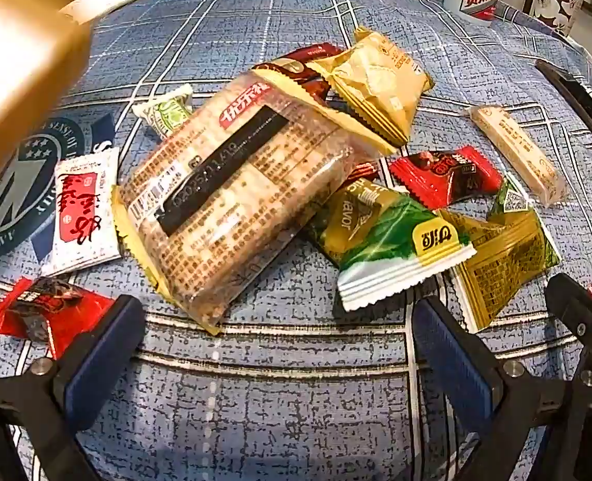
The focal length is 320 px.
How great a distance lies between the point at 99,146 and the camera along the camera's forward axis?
15.2cm

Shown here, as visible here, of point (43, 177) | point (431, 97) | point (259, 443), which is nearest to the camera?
point (259, 443)

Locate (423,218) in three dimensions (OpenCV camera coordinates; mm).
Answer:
(40, -6, 95)

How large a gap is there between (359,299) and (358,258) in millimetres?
12

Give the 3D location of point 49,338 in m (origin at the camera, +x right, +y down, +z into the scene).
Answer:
(-0.082, 0.036, 0.080)

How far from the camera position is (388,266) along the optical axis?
92 millimetres

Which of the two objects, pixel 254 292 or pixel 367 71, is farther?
pixel 367 71

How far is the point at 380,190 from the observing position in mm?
102

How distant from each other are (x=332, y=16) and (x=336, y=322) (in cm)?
28.7

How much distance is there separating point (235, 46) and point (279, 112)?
15.5 cm

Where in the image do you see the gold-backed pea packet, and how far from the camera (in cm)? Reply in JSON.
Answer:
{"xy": [504, 263], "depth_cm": 10.5}

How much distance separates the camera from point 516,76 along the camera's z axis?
23.1cm

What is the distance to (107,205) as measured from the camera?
0.119 meters

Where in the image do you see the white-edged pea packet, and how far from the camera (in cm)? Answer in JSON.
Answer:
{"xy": [384, 242], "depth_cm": 9.2}

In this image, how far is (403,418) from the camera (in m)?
0.094

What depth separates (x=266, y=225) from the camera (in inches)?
3.75

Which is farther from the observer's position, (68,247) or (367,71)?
(367,71)

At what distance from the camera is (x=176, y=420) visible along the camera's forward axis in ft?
0.295

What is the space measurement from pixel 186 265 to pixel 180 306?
0.053 ft

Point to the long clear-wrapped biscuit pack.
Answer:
(237, 190)
